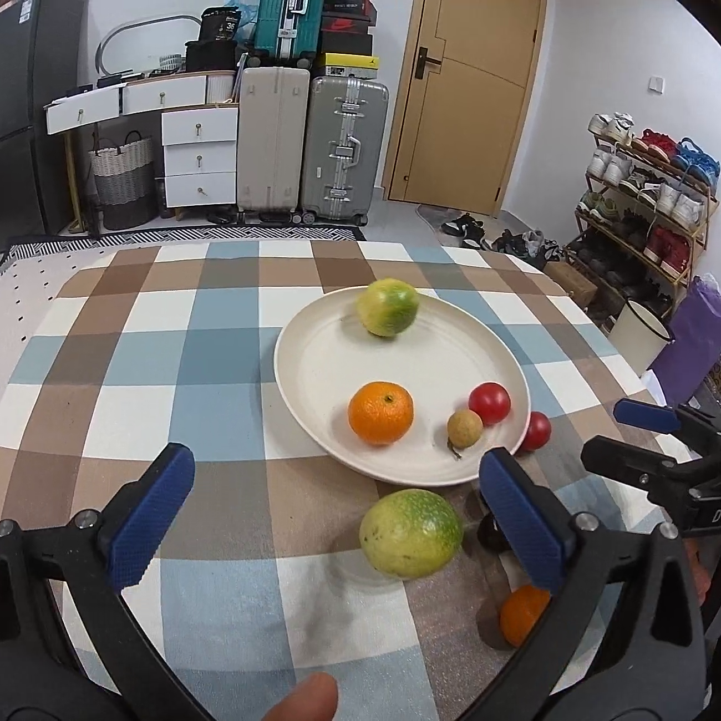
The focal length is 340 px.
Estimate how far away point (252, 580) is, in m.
0.16
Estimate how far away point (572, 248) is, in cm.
155.6
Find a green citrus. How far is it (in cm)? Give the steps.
Position in the image: (388, 306)
Opposite edges: (365, 328), (411, 285)
Apparent size = √((411 − 365)² + (328 − 285)²) = 63 px
Physical size ≈ 5.9 cm
Distance = focal length × physical size ÷ apparent size = 340 × 5.9 ÷ 63 = 31.8 cm
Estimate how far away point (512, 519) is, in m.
0.08
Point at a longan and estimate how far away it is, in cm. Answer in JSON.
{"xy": [465, 427], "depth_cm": 23.5}
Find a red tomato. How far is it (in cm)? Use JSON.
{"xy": [490, 402], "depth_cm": 25.2}
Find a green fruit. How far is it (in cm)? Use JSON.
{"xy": [410, 533], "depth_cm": 15.1}
